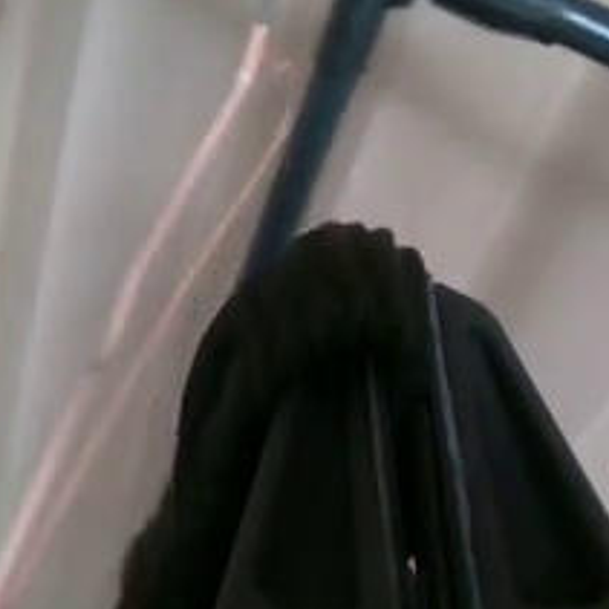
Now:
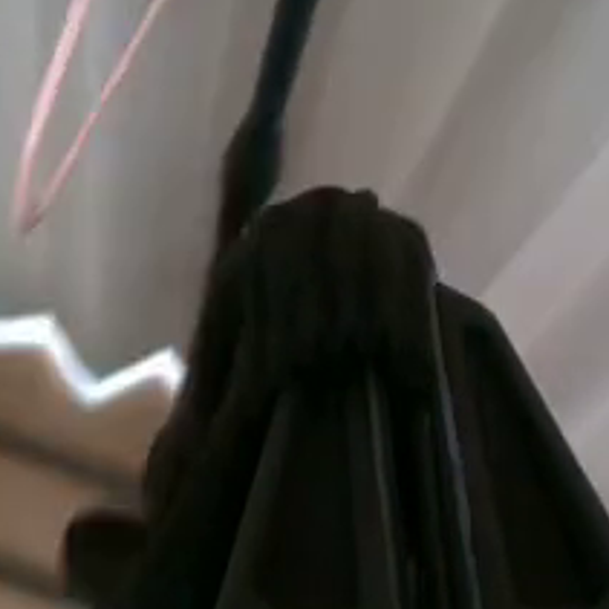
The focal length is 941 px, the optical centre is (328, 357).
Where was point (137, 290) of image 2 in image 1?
out of view
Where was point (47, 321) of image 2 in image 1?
out of view
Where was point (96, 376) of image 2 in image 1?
out of view
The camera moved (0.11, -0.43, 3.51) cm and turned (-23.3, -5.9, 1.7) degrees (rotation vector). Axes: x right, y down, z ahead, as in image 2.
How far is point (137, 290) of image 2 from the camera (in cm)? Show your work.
Same point in image 1: out of view, so can't triangulate
Depth by eye ~ 115.1 cm
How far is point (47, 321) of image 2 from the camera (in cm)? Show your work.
Same point in image 1: out of view, so can't triangulate
Depth by eye ~ 132.6 cm
